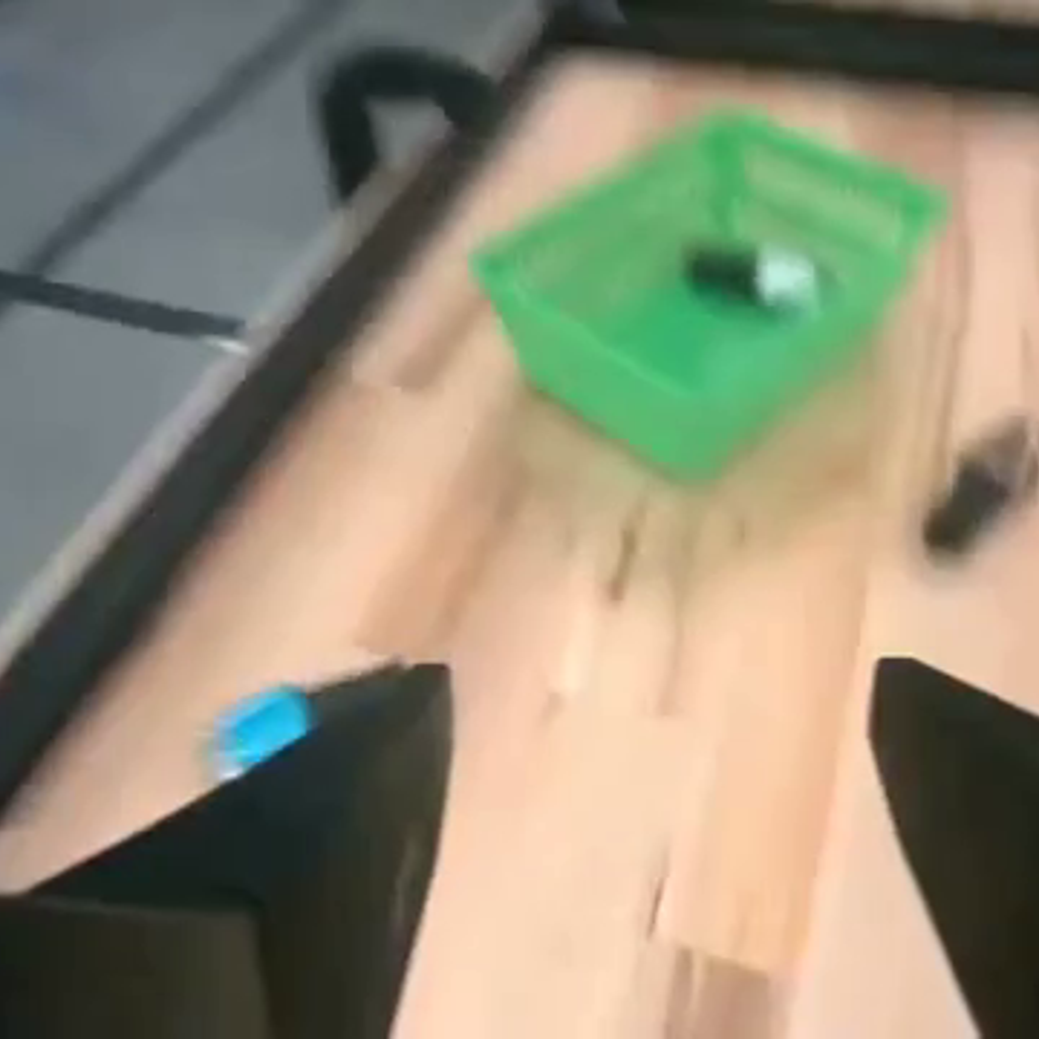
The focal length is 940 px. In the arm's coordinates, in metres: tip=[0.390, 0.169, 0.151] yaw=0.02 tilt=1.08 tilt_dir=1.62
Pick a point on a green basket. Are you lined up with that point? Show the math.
Green basket: pixel (604, 350)
Going straight down, the gripper lands: below the image
Gap right in the image ≈ -0.011 m
Gap up in the image ≈ 0.193 m
Image right, in the arm's axes = (cos(yaw), sin(yaw)) = (cos(0.02), sin(0.02)) = (1.000, 0.020)
Image up, in the arm's axes = (-sin(yaw), cos(yaw)) = (-0.020, 1.000)
Move = gap right · image right + gap up · image up = -0.011 · (1.000, 0.020) + 0.193 · (-0.020, 1.000) = (-0.015, 0.193) m
New position = tip + move = (0.390, 0.169) + (-0.015, 0.193) = (0.375, 0.362) m
Length of the move = √((-0.015)² + 0.193²) = 0.194 m
Lined up (within 0.02 m)? 0.194 ≥ 0.02, so no
